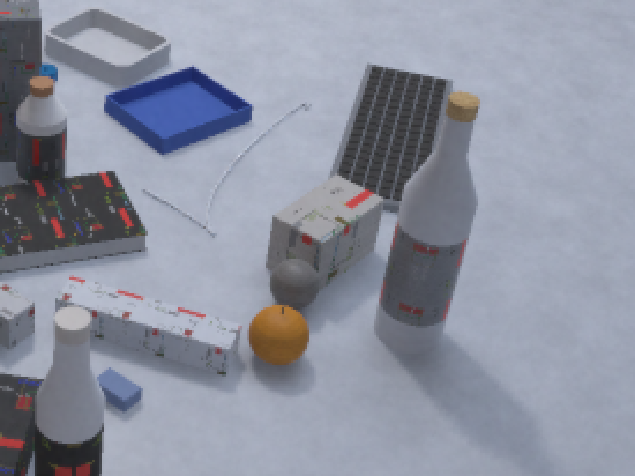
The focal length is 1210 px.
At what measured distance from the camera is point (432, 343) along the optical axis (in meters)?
1.359

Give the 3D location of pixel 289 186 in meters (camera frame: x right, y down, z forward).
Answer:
(-0.036, -0.068, 1.586)

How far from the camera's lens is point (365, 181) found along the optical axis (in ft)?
5.211

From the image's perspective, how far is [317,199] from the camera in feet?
4.700

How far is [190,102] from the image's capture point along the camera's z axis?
1714 millimetres

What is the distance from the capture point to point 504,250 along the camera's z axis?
1538 millimetres

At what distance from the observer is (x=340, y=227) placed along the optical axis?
1394mm

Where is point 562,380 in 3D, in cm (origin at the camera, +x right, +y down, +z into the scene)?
(26.1, 15.3, 136.0)

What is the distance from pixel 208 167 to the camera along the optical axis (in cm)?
159.5

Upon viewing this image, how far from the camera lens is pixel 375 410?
127.8 cm
